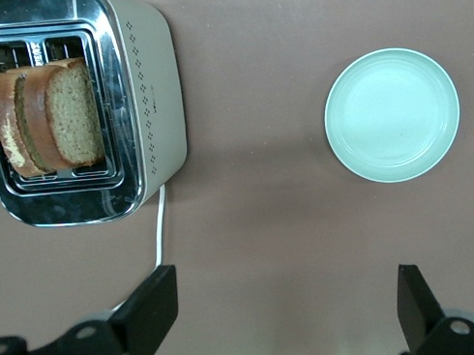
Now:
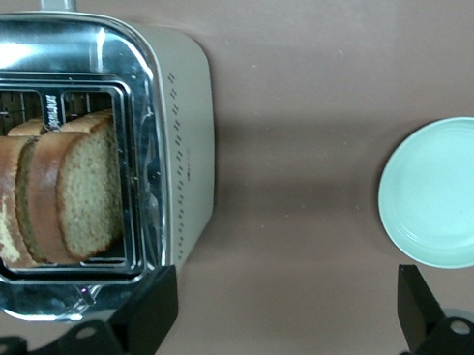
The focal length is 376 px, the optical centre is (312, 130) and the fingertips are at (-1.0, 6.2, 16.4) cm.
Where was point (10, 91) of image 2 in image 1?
[3, 46]
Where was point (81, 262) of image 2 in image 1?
[73, 172]
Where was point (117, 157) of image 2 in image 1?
[92, 88]
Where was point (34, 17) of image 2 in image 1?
out of view
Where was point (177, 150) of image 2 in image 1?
[140, 83]
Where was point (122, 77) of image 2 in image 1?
[87, 23]
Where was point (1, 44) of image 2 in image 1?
out of view
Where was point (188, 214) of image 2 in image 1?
[158, 139]
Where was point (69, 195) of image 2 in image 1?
[56, 112]
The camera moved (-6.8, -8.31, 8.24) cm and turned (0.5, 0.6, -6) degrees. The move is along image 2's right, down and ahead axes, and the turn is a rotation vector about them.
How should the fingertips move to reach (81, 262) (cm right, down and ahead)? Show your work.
Same point in image 1: (73, 172)
Lens distortion: small
Without the rotation = (73, 172) rotated by (-0.5, -0.6, 6) degrees = (64, 150)
Disparity in y = 150 - 262 = -112 px
Pixels from centre = 150 - 130 = 20 px
Depth = (focal length × move down - pixels from centre × move ahead) / disparity = (376 × (-8.31) - 20 × 8.24) / (-112) = (-3124.56 - 164.8) / (-112) = -3289.36 / (-112) = 29.4 cm
Right of the camera ≈ -18.3 cm
Down from the camera ≈ 10.4 cm
From the fingertips = (right, down, depth) - fingertips = (-18.3, 10.4, 29.4) - (-1.0, 6.2, 16.4) = (-17.3, 4.2, 13.0) cm
Would closing now pinch that exact spot? no
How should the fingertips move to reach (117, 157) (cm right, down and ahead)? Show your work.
Same point in image 1: (92, 88)
Lens distortion: small
Without the rotation = (92, 88) rotated by (-0.5, -0.6, 6) degrees = (92, 68)
Disparity in y = 68 - 157 = -89 px
Pixels from centre = 68 - 130 = -62 px
Depth = (focal length × move down - pixels from centre × move ahead) / disparity = (376 × (-8.31) - (-62) × 8.24) / (-89) = (-3124.56 - (-510.88)) / (-89) = -2613.68 / (-89) = 29.4 cm
Right of the camera = (x - centre x) × depth / focal length = (117 - 312) × 29.4 / 376 = -15.2 cm
Down from the camera = (y - centre y) × depth / focal length = (157 - 130) × 29.4 / 376 = 2.1 cm
From the fingertips = (right, down, depth) - fingertips = (-15.2, 2.1, 29.4) - (-1.0, 6.2, 16.4) = (-14.2, -4.1, 13.0) cm
Would closing now pinch that exact spot? no
